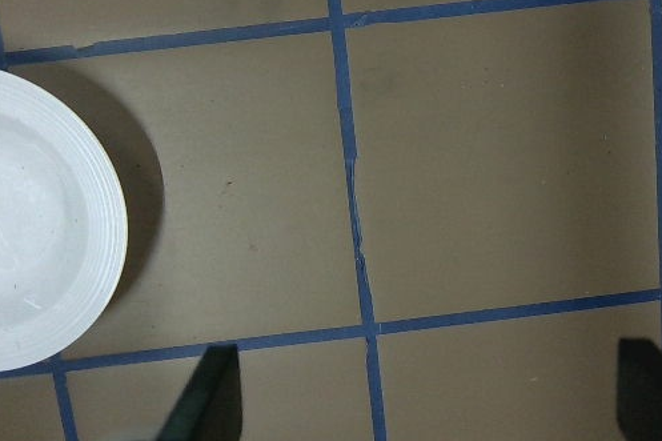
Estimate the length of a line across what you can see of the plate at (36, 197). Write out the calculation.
Real size ≈ 19.8 cm
Opposite edges: (38, 87), (38, 360)
Apparent size = 360 − 87 = 273 px
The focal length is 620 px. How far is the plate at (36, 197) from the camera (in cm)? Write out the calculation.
Distance from the camera = focal length × real size ÷ apparent size = 620 × 19.8 ÷ 273 = 45.0 cm
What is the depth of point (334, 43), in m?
0.46
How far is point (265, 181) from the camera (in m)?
0.47
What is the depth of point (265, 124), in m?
0.46
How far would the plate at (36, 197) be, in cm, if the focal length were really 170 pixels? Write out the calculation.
Distance from the camera = focal length × real size ÷ apparent size = 170 × 19.8 ÷ 273 = 12.3 cm
